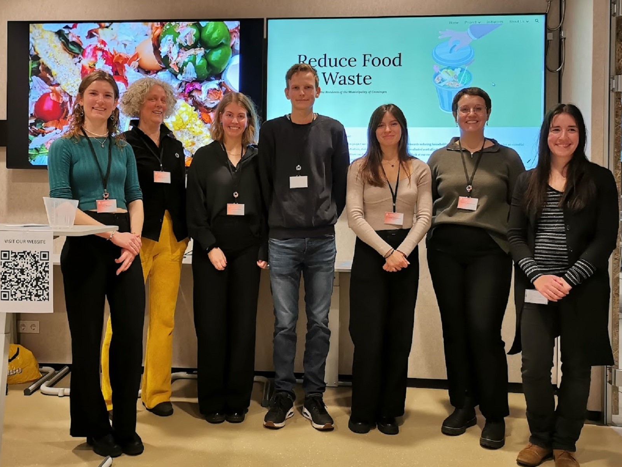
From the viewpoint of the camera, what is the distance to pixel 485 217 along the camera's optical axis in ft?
8.28

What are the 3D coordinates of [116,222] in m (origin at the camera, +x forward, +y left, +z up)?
(2.34, 0.85, 0.05)

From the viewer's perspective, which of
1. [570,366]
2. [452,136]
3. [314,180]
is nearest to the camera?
[570,366]

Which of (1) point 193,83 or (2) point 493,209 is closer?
(2) point 493,209

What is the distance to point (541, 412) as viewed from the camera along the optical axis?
2.31 m

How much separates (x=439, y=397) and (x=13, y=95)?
3.38 meters

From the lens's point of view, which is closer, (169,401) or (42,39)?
(169,401)

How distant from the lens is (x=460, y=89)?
3.36m

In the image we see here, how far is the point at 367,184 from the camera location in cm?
261

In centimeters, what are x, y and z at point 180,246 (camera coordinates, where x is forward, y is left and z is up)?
(295, 72, -7)

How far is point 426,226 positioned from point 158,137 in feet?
4.92

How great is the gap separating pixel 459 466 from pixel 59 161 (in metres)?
2.13

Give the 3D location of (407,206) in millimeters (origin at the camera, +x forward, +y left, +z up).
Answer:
(2592, -470, 131)

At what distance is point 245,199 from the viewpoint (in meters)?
2.74

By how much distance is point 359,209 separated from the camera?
2.59 m

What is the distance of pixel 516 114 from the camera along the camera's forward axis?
3324 mm

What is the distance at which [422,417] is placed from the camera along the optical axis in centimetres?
292

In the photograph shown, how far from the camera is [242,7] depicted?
11.6 ft

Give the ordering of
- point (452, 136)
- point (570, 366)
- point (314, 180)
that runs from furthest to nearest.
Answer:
point (452, 136)
point (314, 180)
point (570, 366)

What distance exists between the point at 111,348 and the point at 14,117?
208cm

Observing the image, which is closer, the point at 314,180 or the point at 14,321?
the point at 314,180

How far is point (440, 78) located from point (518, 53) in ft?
1.61

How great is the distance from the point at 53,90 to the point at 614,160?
347 centimetres
